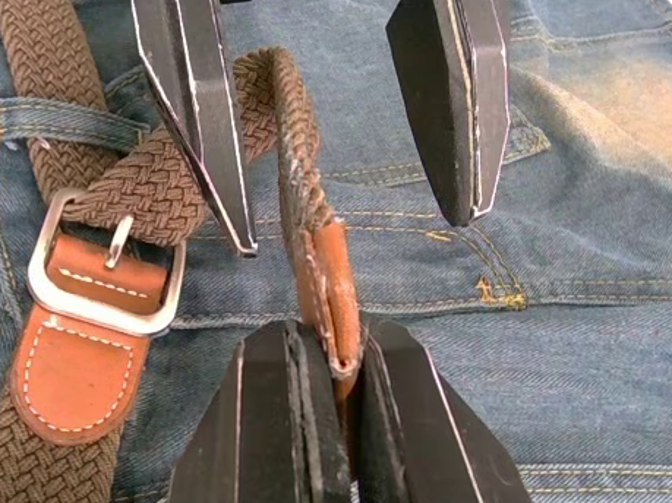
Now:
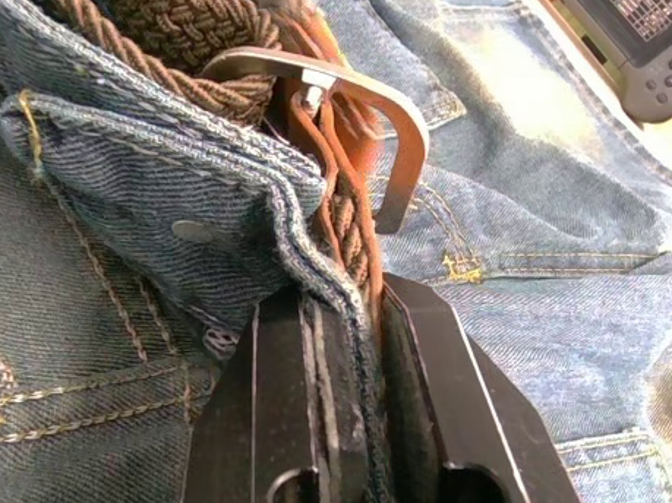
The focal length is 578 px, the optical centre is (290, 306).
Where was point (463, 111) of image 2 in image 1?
[546, 145]
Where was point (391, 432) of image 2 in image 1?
on the gripper
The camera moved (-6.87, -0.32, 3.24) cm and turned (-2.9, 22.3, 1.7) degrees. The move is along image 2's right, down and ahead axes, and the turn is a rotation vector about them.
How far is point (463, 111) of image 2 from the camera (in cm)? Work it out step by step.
In image 1: (546, 145)
Lens distortion: small
Without the rotation = (546, 145) rotated by (2.9, -22.3, -1.7) degrees = (303, 124)
Parallax in x = 303 − 463 = -160 px
Pixels from centre = 303 − 290 = 13 px
Depth = (focal length × move right − pixels from centre × move ahead) / parallax = (578 × (-6.87) − 13 × 3.24) / (-160) = (-3970.86 − 42.12) / (-160) = -4012.98 / (-160) = 25.1 cm
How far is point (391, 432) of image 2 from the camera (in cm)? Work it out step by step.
In image 1: it moves with the camera, so can't triangulate
Depth ≈ 6.8 cm
